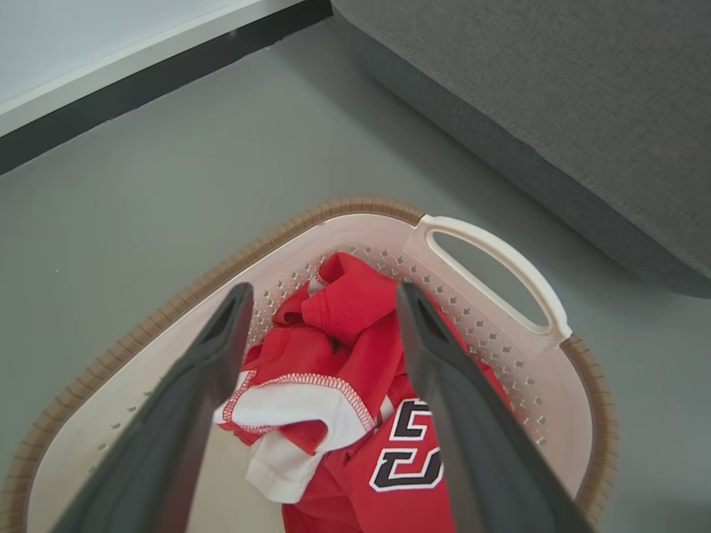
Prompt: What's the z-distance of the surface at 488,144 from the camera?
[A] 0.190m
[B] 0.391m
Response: [B] 0.391m

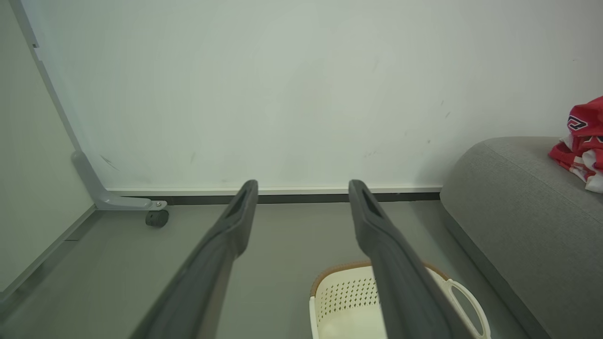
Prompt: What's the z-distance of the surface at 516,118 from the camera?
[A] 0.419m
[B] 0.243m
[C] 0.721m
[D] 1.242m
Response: [C] 0.721m

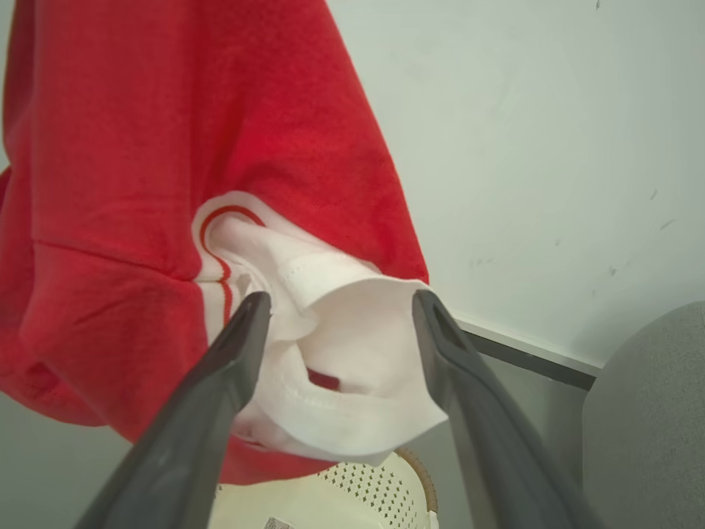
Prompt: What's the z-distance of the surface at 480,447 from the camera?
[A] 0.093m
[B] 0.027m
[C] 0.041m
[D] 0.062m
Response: [D] 0.062m

